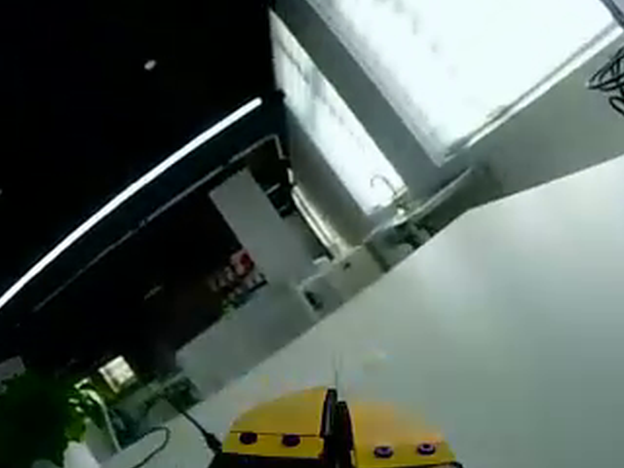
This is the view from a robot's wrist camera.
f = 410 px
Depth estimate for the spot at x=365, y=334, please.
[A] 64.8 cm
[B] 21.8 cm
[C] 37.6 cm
A
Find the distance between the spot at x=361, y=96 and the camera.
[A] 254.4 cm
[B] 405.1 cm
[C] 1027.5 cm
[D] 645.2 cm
A
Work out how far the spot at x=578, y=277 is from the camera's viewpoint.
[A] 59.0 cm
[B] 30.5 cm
B
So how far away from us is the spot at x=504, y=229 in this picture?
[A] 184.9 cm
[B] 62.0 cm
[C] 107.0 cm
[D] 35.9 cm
B
